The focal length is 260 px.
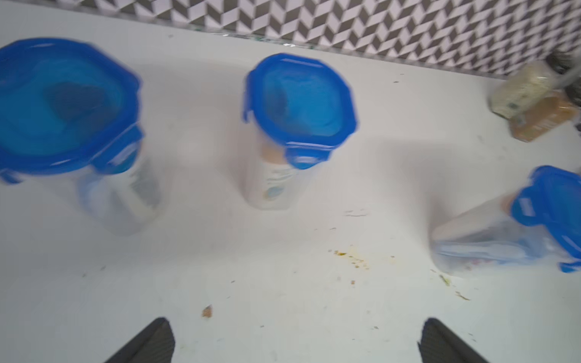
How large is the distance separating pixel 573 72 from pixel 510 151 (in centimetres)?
14.4

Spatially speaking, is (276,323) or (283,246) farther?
(283,246)

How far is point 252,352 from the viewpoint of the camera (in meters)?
0.245

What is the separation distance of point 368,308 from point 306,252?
89mm

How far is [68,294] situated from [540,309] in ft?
1.833

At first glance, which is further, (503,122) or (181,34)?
(503,122)

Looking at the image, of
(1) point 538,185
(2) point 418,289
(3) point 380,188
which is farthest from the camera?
(3) point 380,188

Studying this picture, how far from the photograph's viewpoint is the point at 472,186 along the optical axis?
0.421 metres

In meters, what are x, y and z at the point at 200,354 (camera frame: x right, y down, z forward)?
(-0.083, 0.149, 0.233)

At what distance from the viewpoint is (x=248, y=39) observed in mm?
431

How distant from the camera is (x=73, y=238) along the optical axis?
0.243 metres

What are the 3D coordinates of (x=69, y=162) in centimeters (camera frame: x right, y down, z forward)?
(-11.6, -0.9, 13.2)

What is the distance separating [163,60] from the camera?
0.367 m

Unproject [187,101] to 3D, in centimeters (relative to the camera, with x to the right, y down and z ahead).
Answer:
(-14.0, -10.1, 34.5)

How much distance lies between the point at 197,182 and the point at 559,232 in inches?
13.55

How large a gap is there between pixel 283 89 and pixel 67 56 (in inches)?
5.56

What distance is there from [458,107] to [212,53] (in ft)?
1.511

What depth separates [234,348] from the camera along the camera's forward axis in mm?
242

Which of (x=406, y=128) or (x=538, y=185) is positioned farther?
(x=406, y=128)

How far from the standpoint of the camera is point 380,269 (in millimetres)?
315

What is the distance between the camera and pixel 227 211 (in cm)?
29.4

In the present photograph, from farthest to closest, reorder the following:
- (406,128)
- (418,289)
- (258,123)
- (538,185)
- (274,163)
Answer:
1. (406,128)
2. (418,289)
3. (538,185)
4. (274,163)
5. (258,123)

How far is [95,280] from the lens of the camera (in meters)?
0.234
